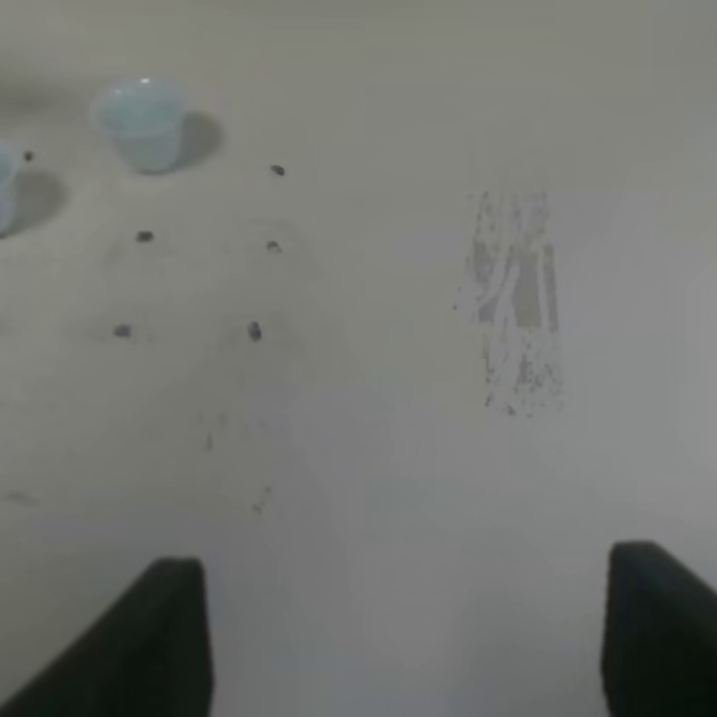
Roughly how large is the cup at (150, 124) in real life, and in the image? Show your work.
Actual span: about 5.7 cm
Edges: (116, 85), (179, 156)
Span in the image = sqrt((179 - 116)^2 + (156 - 85)^2) = 95 px
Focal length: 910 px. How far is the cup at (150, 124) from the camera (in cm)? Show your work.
Depth = focal length * actual span / span in the image = 910 * 5.7 / 95 = 54.6 cm
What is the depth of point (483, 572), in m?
0.387
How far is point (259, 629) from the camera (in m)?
0.373
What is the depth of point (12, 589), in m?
0.385
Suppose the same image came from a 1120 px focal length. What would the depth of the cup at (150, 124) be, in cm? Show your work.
Depth = focal length * actual span / span in the image = 1120 * 5.7 / 95 = 67.2 cm
